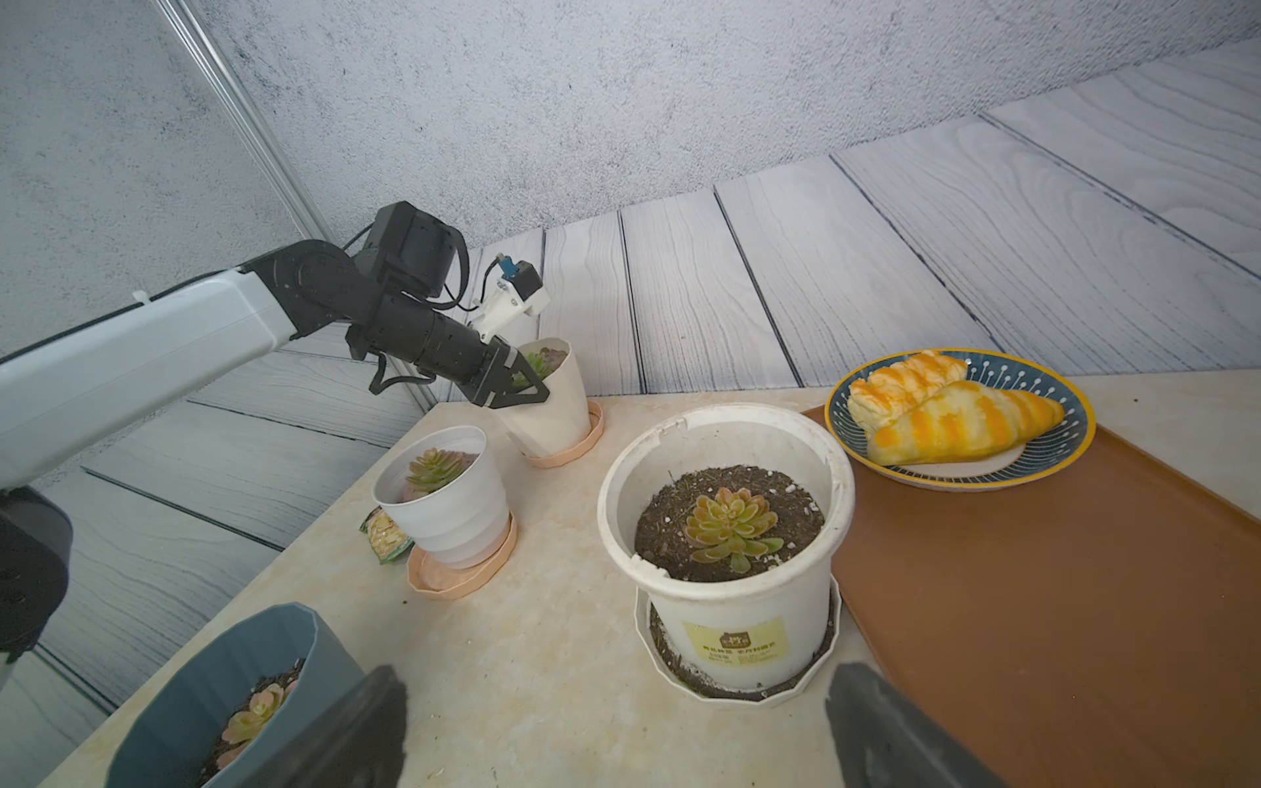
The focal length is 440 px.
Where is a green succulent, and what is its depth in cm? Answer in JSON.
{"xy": [733, 518], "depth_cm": 29.7}
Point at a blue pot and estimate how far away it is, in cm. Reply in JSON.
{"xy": [177, 729], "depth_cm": 33.8}
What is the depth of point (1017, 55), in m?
0.366
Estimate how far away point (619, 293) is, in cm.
63.6
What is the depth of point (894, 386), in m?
0.425
